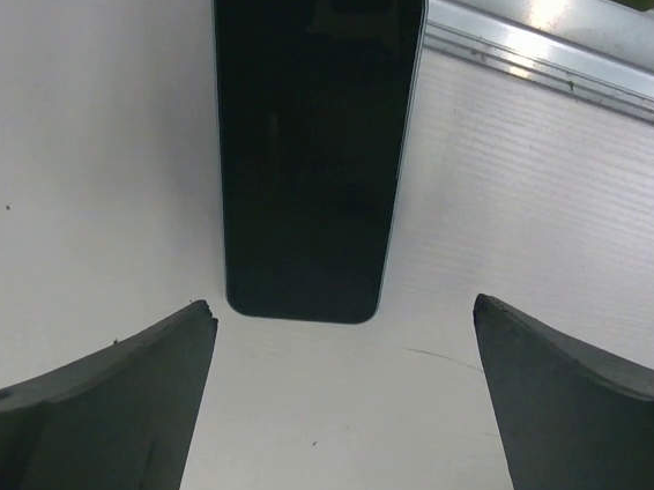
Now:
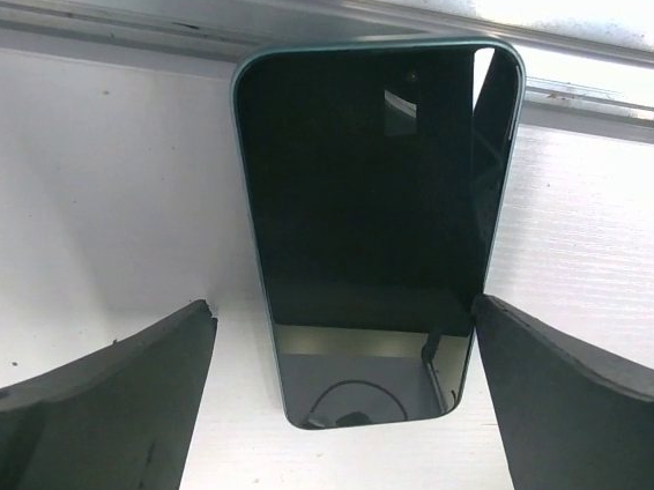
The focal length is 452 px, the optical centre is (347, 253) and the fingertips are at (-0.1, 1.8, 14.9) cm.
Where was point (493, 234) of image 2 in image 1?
[401, 161]
